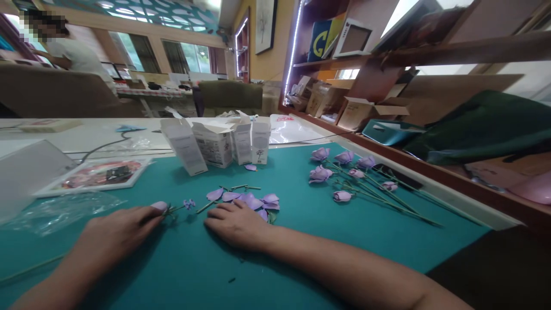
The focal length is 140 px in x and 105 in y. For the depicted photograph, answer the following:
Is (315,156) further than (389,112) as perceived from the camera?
No

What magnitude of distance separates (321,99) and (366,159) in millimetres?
670

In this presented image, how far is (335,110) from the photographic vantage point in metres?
1.011

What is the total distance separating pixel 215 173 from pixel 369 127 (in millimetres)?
759

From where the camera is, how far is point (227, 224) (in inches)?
9.82

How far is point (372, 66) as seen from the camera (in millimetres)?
601

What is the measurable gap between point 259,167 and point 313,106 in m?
0.814

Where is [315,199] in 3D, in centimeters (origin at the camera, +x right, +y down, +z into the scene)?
(11.9, 16.9, 39.2)

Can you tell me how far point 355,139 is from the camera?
0.730 m

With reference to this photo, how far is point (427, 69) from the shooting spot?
73.72 inches

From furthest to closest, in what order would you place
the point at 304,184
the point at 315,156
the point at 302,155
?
the point at 302,155, the point at 315,156, the point at 304,184

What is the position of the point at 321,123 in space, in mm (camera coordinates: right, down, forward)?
(334, -298, 958)

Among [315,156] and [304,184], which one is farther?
[315,156]

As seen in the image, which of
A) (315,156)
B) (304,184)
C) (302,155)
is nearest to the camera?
(304,184)

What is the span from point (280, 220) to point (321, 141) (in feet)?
2.157

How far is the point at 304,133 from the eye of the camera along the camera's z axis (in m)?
0.933

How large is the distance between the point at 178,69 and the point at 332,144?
7.535 meters

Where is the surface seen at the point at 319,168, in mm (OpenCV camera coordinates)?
(143, 56, 429)

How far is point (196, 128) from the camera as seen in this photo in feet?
1.258

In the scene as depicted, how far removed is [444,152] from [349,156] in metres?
0.298

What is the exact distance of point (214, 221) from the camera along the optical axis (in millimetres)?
263

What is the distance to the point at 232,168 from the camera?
50.0 centimetres
